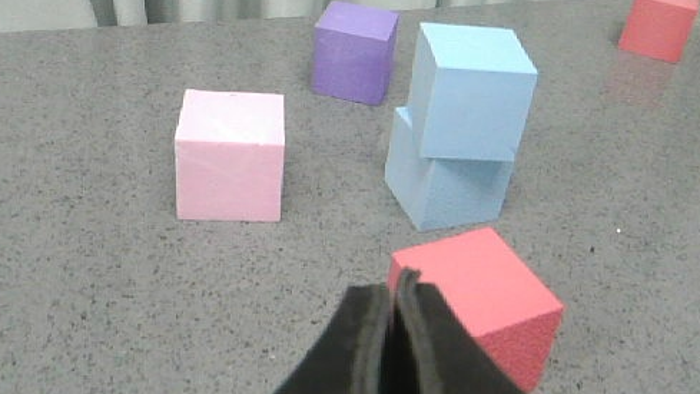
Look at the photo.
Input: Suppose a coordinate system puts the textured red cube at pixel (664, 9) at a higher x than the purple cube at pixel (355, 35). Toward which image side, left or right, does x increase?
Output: right
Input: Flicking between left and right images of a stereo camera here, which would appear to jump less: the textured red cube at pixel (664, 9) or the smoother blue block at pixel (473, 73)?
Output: the textured red cube
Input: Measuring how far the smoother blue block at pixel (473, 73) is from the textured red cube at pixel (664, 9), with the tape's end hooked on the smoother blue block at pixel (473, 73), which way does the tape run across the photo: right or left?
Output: right
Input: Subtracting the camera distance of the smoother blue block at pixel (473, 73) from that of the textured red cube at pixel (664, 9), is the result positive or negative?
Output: positive
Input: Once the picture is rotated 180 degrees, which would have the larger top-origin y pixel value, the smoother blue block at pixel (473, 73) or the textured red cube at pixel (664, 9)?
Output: the textured red cube
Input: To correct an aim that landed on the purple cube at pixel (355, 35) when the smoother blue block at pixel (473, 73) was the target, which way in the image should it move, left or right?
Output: right
